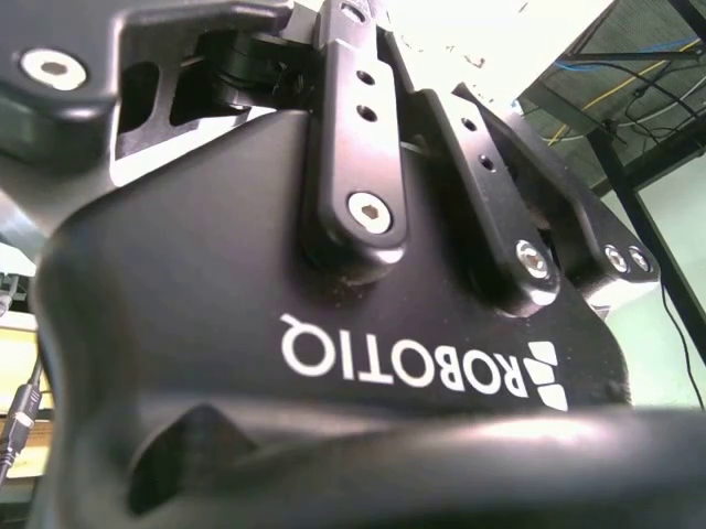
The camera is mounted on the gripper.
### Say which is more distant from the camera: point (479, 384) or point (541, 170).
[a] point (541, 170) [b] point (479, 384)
a

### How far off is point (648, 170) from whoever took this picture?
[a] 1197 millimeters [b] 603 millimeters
a

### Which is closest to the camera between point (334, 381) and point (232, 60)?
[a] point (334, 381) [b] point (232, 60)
a

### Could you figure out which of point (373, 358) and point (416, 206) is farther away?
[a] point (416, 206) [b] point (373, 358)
a

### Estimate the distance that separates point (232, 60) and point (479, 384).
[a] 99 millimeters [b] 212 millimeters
a

